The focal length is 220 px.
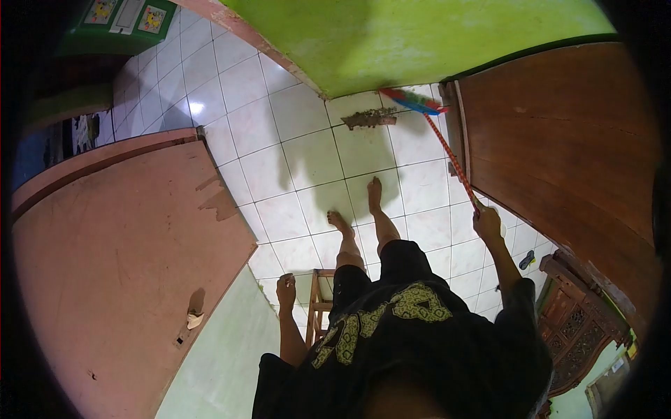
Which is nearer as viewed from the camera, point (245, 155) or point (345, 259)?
point (345, 259)

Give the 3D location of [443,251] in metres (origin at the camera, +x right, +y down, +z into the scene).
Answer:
(0.691, 0.277, 1.321)

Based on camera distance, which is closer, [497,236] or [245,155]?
[497,236]

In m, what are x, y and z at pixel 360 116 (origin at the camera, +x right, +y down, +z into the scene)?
(0.104, -0.502, 1.069)

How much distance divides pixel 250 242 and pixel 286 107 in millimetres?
868

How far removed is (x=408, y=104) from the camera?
87.6cm

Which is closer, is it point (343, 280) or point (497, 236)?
point (497, 236)

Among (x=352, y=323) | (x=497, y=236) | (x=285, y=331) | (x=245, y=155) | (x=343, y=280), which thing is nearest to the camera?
(x=352, y=323)

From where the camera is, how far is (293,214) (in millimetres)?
1295

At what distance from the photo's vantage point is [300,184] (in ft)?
4.049

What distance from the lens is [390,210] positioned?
1.239 m

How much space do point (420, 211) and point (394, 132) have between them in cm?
48.8

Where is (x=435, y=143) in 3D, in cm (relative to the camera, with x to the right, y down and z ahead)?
(52.8, -37.7, 108.9)

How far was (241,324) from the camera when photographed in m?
1.192

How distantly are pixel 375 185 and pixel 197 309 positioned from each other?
1.096 m

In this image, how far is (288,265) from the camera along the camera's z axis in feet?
4.758

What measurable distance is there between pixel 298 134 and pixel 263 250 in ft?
2.704

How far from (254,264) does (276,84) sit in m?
1.244

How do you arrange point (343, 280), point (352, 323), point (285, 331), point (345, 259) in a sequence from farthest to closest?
point (345, 259), point (343, 280), point (285, 331), point (352, 323)

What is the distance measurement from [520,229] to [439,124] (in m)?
1.031

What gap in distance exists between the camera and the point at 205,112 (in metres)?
1.093

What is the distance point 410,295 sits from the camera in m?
0.295

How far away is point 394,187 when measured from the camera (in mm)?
1189
